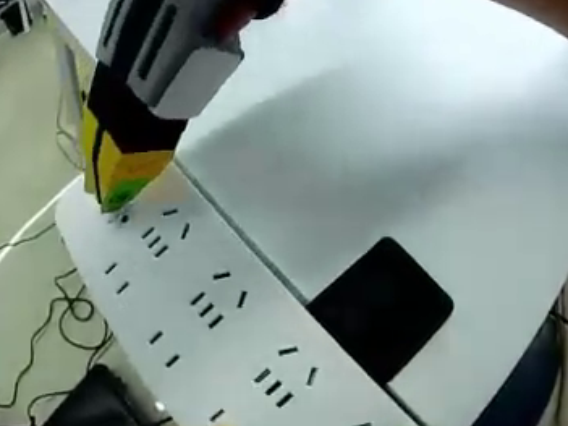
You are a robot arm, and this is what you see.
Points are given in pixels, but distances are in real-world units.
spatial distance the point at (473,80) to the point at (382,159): 137mm
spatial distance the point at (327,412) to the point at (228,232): 86mm
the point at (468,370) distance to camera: 130mm
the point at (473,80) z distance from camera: 236mm
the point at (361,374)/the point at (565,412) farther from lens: the point at (565,412)
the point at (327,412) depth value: 112mm
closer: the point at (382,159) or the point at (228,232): the point at (228,232)
